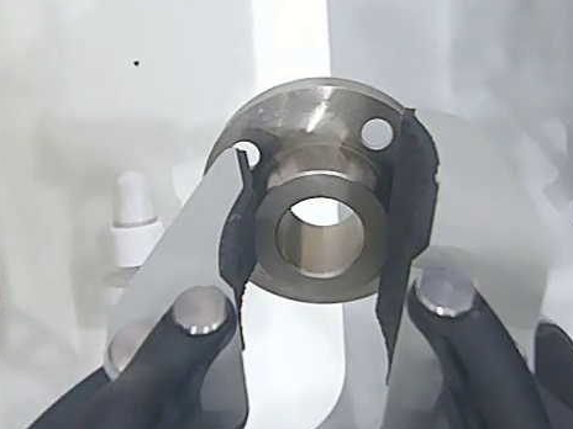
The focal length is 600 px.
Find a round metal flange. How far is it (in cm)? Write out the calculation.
Pixel: (321, 138)
Edge pixels: (287, 297), (311, 79)
Size in pixels = sqrt((311 - 287)**2 + (297 - 79)**2) = 219 px
Actual size ~ 4.9 cm
Distance from the camera = focal length * actual size / size in pixels = 600 * 4.9 / 219 = 13.4 cm
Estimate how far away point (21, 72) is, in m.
0.30
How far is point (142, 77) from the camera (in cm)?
30.1
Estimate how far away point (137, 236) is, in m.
0.28
